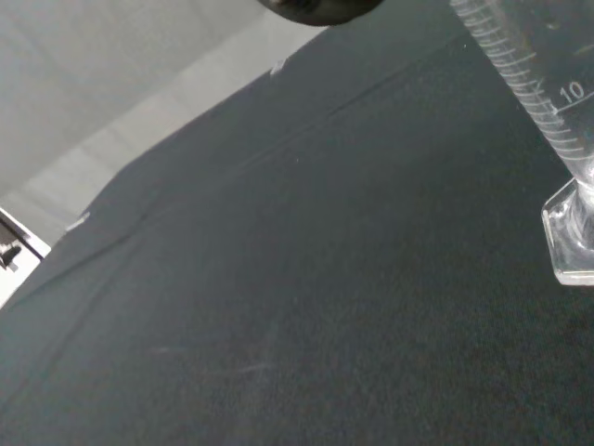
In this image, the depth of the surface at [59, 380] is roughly 38.3cm.
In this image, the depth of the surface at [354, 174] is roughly 34.0cm.
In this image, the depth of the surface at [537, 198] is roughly 21.8cm.
